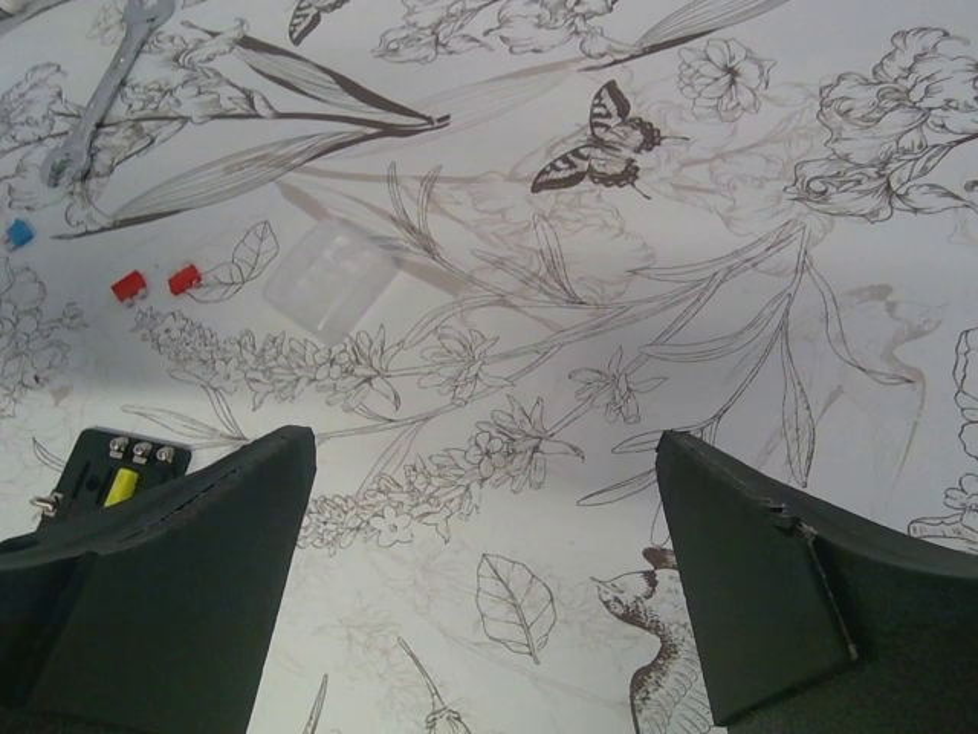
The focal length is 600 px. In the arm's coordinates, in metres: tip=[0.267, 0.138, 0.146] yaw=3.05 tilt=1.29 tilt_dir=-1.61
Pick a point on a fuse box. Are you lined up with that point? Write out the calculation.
Fuse box: pixel (119, 465)
Where the gripper would land, going straight down: (535, 530)
Error right in the picture ≈ -0.212 m
Error up in the picture ≈ 0.035 m
Picture right, in the arm's axes = (cos(yaw), sin(yaw)) = (cos(3.05), sin(3.05)) = (-0.996, 0.091)
Picture up, in the arm's axes = (-sin(yaw), cos(yaw)) = (-0.091, -0.996)
Move = error right × picture right + error up × picture up = -0.212 × (-0.996, 0.091) + 0.035 × (-0.091, -0.996) = (0.208, -0.054) m
Goal = tip + move = (0.267, 0.138) + (0.208, -0.054) = (0.475, 0.084) m
Distance to move = √(0.208² + (-0.054)²) = 0.215 m
Lined up (within 0.02 m)? 0.215 ≥ 0.02, so no
